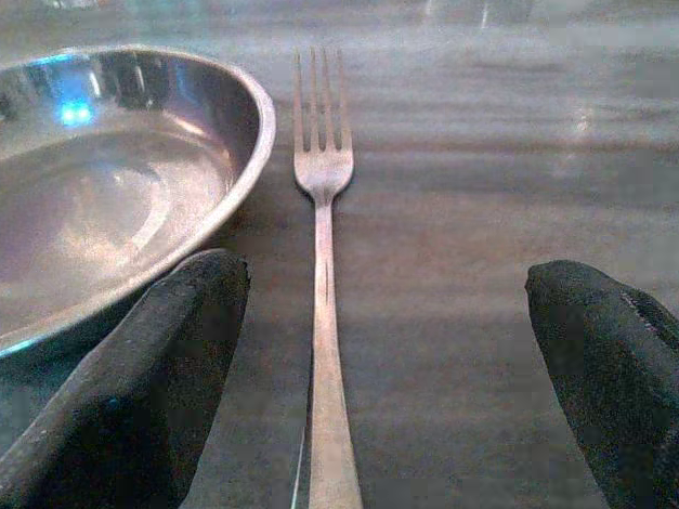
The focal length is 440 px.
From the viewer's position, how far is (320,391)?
0.106 meters

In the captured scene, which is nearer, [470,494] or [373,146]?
[470,494]

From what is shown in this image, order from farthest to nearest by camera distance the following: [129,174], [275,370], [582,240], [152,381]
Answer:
[129,174] → [582,240] → [275,370] → [152,381]

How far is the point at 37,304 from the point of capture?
13.2 cm

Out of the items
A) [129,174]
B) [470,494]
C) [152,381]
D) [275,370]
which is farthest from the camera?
[129,174]

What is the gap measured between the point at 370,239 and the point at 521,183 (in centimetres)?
6.2

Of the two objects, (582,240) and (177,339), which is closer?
(177,339)

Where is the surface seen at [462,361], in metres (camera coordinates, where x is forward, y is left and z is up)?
(0.110, -0.031, -0.027)

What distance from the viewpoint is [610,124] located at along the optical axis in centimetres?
18.0

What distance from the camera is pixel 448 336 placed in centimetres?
11.5

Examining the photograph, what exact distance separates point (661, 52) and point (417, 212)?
0.591ft

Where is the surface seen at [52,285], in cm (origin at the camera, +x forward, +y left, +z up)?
(13.7, 9.0, -1.0)

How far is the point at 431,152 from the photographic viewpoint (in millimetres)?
173

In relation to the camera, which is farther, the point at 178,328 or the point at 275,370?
the point at 275,370

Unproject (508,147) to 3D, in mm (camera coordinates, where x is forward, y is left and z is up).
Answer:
(172, -67, 43)

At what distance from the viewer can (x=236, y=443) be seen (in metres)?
0.100

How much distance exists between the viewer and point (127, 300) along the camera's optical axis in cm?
9.4

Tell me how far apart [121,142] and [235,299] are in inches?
4.85

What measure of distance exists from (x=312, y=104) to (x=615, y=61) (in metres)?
0.157

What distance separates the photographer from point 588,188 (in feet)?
0.501

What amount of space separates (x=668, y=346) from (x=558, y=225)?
83 millimetres

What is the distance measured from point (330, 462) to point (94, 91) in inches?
7.06

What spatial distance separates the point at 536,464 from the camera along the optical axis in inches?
3.64
